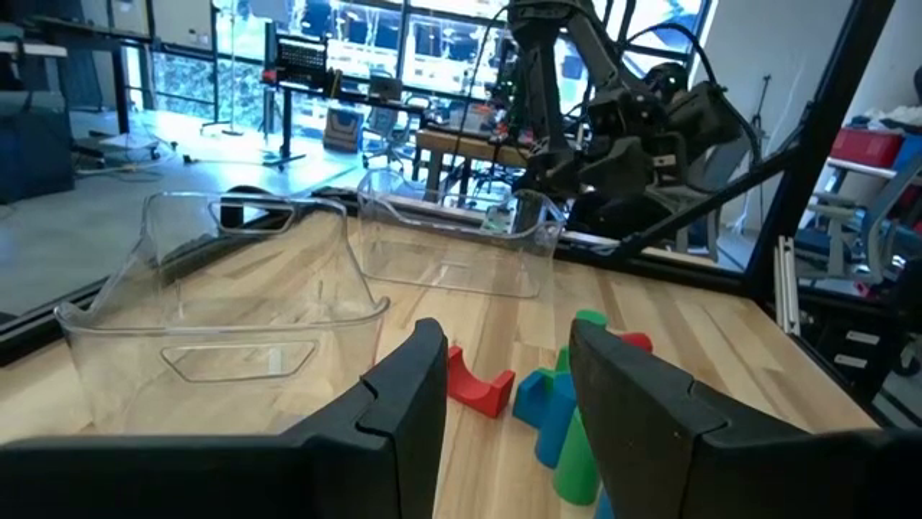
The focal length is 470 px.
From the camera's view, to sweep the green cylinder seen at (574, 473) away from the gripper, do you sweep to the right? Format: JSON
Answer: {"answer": "yes"}
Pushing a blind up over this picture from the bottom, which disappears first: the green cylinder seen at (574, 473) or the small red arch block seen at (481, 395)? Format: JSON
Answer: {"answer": "the green cylinder"}
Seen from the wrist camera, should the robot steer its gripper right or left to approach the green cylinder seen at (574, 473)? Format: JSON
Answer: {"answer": "right"}
